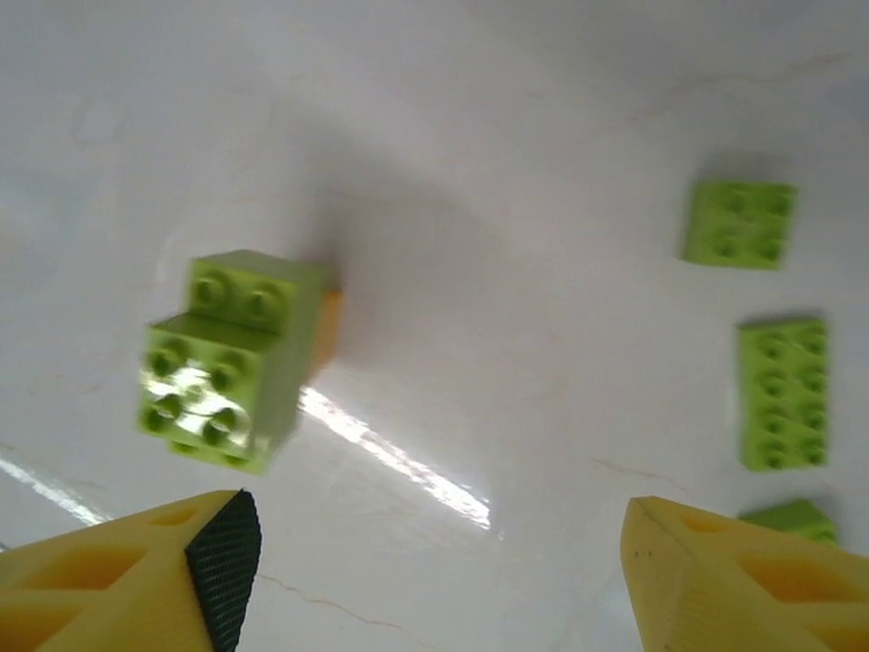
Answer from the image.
Which direction, right or left, would a camera pan that heads away from the partly built carrot?
Answer: right
The square should sit in the middle of the final image. Trimming is not allowed, only adding canvas: which side, left or right?
Answer: right
If this were one lens of a stereo pair, which would show the smaller disparity between left and right images: the rectangle or the partly built carrot?
Answer: the rectangle
In a left-right flipped copy of this picture, which side would the rectangle be on relative to the partly built carrot, left or right?
Answer: left
In the camera's view, shifting the gripper which way, right or left, would widen the sideways gap to the rectangle?
Answer: left
The square sits toward which compass direction, west or east, if this photo was taken with the camera level and looking north?
Answer: east
